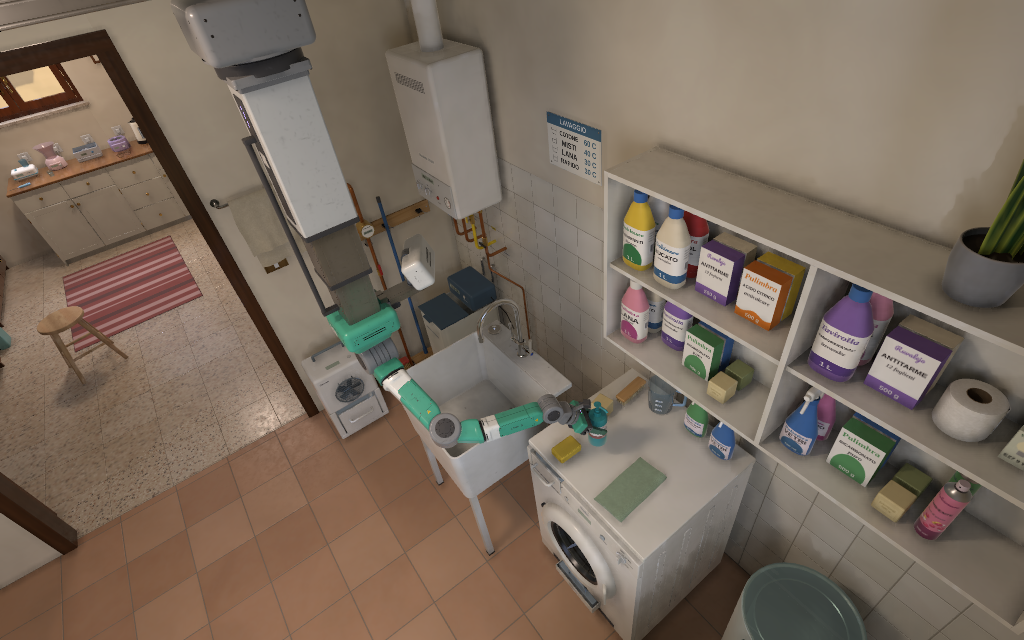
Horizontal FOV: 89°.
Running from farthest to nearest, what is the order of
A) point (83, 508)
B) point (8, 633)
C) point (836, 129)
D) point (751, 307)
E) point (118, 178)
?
point (118, 178)
point (83, 508)
point (8, 633)
point (751, 307)
point (836, 129)

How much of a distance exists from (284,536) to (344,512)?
1.052 ft

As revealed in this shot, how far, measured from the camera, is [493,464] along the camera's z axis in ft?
7.141

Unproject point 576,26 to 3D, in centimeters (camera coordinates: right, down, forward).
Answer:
(20.8, -94.5, 168.2)

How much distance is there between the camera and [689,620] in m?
2.255

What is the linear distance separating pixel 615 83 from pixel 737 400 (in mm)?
1086

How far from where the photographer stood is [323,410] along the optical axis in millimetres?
3402

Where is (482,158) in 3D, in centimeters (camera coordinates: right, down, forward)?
(-13.5, -73.9, 238.9)

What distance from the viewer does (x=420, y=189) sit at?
2677 mm

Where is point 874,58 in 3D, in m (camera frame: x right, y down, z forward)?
(0.739, -0.533, 1.065)

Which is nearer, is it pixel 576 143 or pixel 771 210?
pixel 771 210

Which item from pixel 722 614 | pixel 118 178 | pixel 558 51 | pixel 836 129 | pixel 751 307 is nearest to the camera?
pixel 836 129

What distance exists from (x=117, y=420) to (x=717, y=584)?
12.561ft

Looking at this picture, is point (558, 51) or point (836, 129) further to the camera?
point (558, 51)

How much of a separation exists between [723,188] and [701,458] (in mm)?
989

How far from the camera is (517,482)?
284.9 cm

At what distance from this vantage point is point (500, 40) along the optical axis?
6.682 feet

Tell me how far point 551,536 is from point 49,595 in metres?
2.617

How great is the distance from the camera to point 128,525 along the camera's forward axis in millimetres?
2921

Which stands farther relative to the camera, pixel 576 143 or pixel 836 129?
pixel 576 143

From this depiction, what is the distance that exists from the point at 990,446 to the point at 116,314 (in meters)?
5.570

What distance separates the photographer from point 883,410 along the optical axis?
1.210m

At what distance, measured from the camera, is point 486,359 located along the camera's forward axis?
259.6 centimetres
